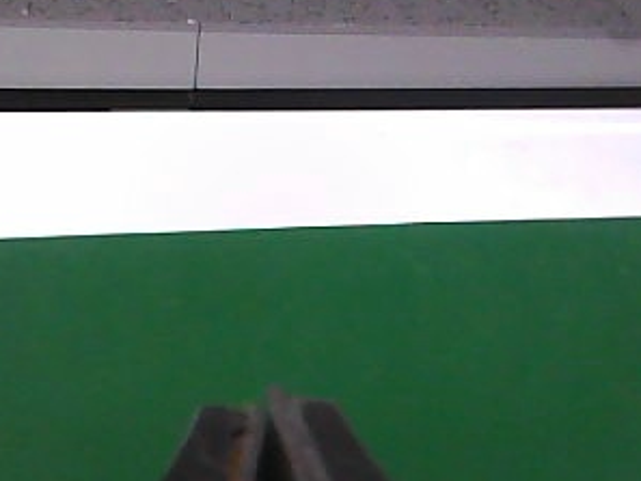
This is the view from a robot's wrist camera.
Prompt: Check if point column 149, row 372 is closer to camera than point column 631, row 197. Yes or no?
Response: Yes

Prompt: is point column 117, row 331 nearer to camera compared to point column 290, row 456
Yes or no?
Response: No

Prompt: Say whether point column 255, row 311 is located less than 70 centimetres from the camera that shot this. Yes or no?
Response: Yes

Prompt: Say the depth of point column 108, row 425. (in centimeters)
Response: Roughly 33.1 centimetres

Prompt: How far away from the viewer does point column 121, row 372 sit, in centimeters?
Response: Roughly 34.9 centimetres

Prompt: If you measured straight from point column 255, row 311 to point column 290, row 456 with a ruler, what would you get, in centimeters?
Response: Roughly 27.9 centimetres

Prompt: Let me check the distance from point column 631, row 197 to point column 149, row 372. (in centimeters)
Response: Roughly 31.9 centimetres

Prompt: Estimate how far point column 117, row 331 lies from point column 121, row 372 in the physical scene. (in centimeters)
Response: Roughly 1.9 centimetres

